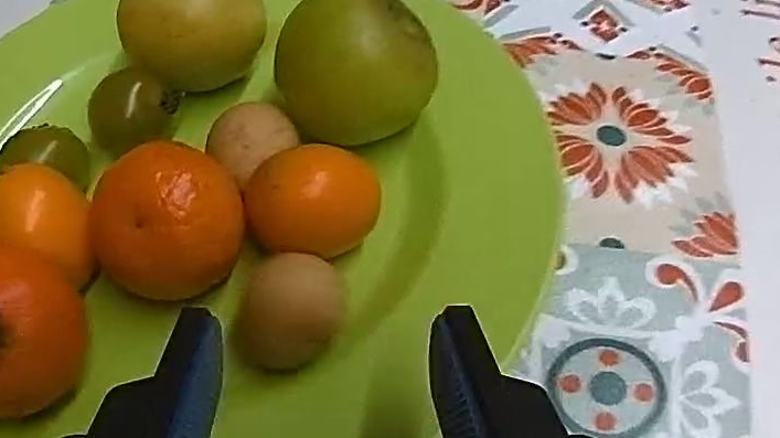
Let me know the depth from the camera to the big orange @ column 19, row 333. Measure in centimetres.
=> 13.2 centimetres
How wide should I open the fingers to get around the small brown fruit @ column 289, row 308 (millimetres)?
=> 24 millimetres
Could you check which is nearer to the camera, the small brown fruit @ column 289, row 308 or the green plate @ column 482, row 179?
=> the small brown fruit
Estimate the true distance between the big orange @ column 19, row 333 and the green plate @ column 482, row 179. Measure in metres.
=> 0.127 metres
